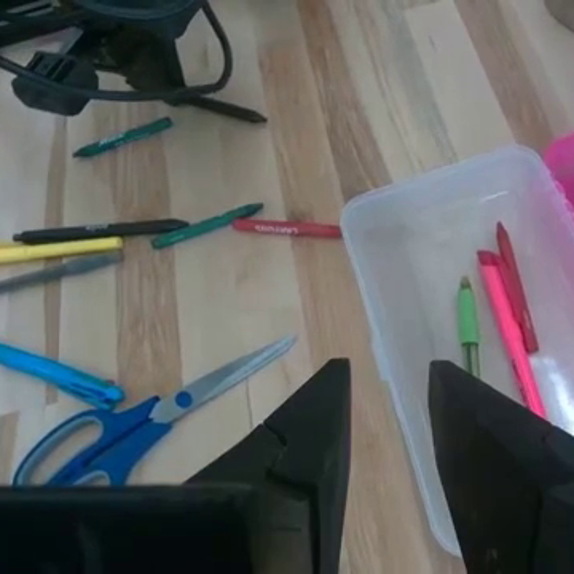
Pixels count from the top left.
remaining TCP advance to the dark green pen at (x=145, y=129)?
0.354 m.

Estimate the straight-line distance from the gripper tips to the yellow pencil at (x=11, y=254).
0.391 m.

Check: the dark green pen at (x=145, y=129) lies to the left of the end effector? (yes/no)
Yes.

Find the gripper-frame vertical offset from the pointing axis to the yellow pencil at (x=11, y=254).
Down 0.055 m.

